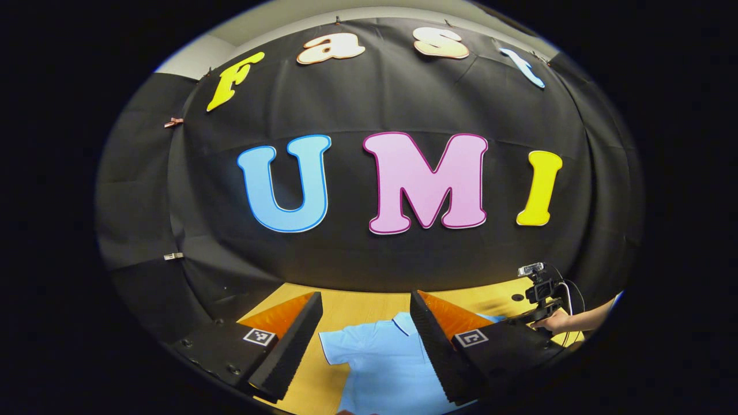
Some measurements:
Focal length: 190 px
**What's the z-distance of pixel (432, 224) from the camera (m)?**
0.510 m.

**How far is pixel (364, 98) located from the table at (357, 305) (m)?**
0.767 m.

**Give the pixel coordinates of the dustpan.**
I don't see the dustpan anywhere in the frame.

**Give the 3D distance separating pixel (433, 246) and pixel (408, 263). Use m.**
0.101 m.

